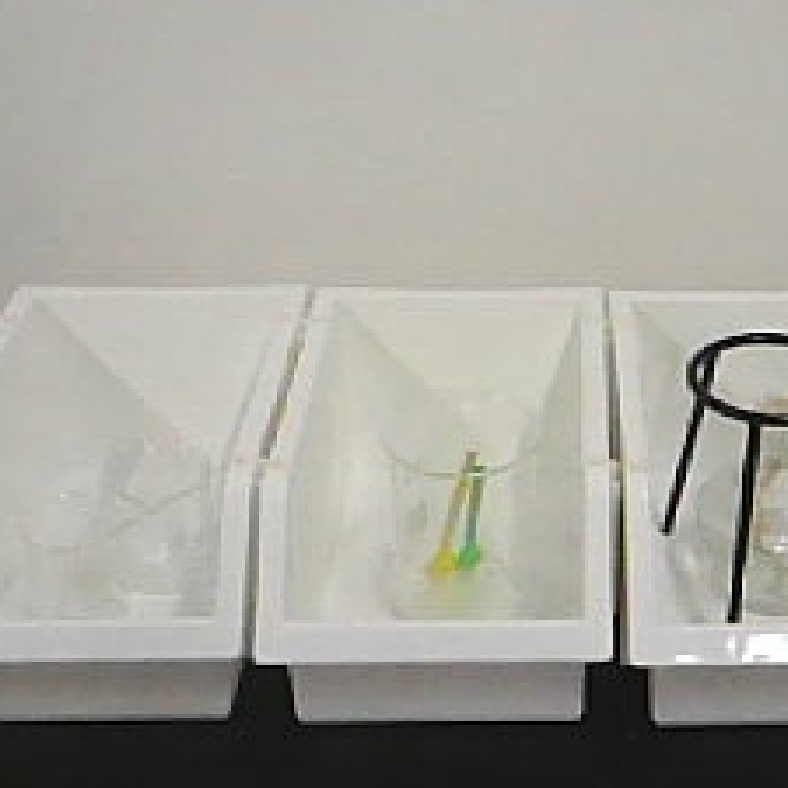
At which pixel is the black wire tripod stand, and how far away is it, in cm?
(702, 394), 93.3 cm
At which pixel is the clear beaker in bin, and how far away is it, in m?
(453, 541), 0.861 m
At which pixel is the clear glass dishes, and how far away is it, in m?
(127, 544), 0.863 m
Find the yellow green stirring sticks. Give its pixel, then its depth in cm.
(460, 548), 85.6 cm
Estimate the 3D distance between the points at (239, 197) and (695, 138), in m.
0.256
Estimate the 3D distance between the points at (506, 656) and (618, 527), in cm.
7.4
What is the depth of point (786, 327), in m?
0.917
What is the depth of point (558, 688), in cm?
76.8
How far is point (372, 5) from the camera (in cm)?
92.2
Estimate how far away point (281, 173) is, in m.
0.961
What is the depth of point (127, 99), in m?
0.941
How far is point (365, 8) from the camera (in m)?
0.923
